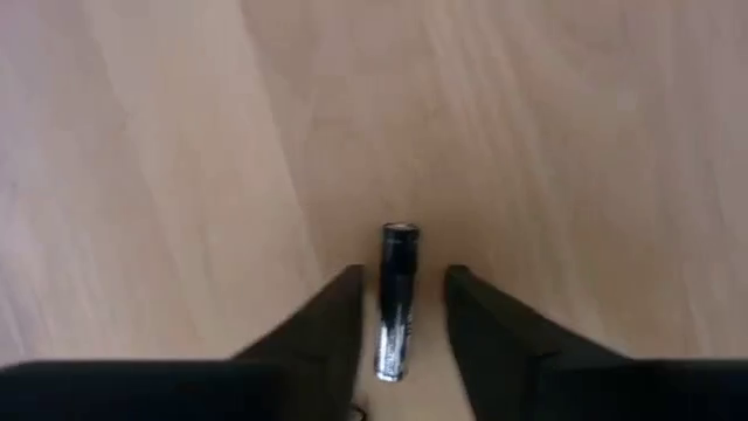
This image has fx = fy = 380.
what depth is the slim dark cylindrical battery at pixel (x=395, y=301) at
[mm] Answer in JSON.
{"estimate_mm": 89}

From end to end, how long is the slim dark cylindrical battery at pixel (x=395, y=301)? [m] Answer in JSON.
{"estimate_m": 0.039}

